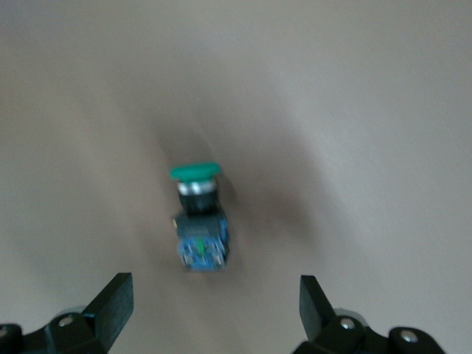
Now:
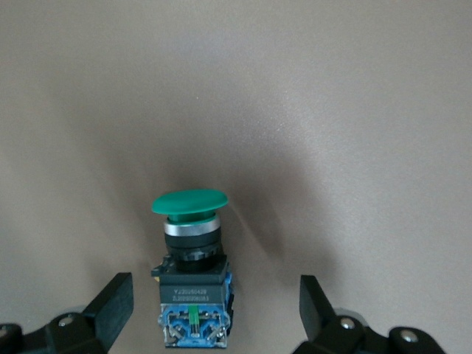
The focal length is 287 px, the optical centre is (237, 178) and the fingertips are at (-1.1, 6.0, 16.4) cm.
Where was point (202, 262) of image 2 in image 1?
[205, 212]
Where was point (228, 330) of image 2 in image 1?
[224, 258]
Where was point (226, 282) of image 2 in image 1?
[222, 226]
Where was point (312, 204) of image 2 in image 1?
[301, 171]
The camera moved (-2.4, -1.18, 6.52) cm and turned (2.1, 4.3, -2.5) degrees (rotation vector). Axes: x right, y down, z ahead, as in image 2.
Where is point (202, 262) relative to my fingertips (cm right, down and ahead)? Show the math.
Same point in image 1: (205, 212)
Lens distortion: small
Corrected for the turn = (205, 212) rotated by (-2.1, -4.3, 2.5) degrees = (181, 221)
Disparity in y = 221 − 262 = -41 px
Pixels from centre = 221 − 178 = 43 px
Depth = (focal length × move down − pixels from centre × move ahead) ÷ disparity = (287 × (-1.18) − 43 × 6.52) ÷ (-41) = (-338.66 − 280.36) ÷ (-41) = -619.02 ÷ (-41) = 15.1 cm
Right of the camera = (x − centre x) × depth ÷ focal length = (202 − 237) × 15.1 ÷ 287 = -1.8 cm
Down from the camera = (y − centre y) × depth ÷ focal length = (262 − 178) × 15.1 ÷ 287 = 4.4 cm
From the fingertips = (right, down, depth) − fingertips = (-1.8, 4.4, 15.1) − (-1.1, 6.0, 16.4) = (-0.7, -1.6, -1.3) cm
If I closed now, would that point be between the fingertips? maybe
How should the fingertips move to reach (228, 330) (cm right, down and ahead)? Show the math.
Same point in image 1: (224, 258)
Lens distortion: small
Corrected for the turn = (224, 258) rotated by (-2.1, -4.3, 2.5) degrees = (198, 269)
Disparity in y = 269 − 330 = -61 px
Pixels from centre = 269 − 178 = 91 px
Depth = (focal length × move down − pixels from centre × move ahead) ÷ disparity = (287 × (-1.18) − 91 × 6.52) ÷ (-61) = (-338.66 − 593.32) ÷ (-61) = -931.98 ÷ (-61) = 15.3 cm
Right of the camera = (x − centre x) × depth ÷ focal length = (228 − 237) × 15.3 ÷ 287 = -0.5 cm
Down from the camera = (y − centre y) × depth ÷ focal length = (330 − 178) × 15.3 ÷ 287 = 8.1 cm
From the fingertips = (right, down, depth) − fingertips = (-0.5, 8.1, 15.3) − (-1.1, 6.0, 16.4) = (0.6, 2.1, -1.1) cm
If I closed now, would that point be between the fingertips? no
